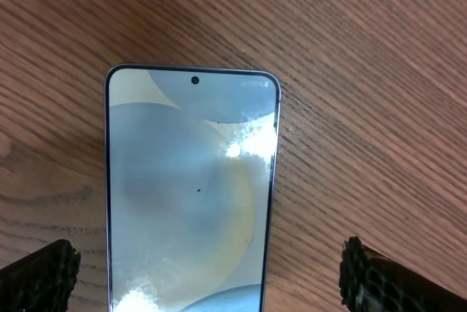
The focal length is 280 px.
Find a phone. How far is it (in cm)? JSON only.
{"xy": [191, 117], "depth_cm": 12.3}
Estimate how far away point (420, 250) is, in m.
0.160
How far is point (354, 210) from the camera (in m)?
0.151
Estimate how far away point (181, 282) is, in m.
0.136
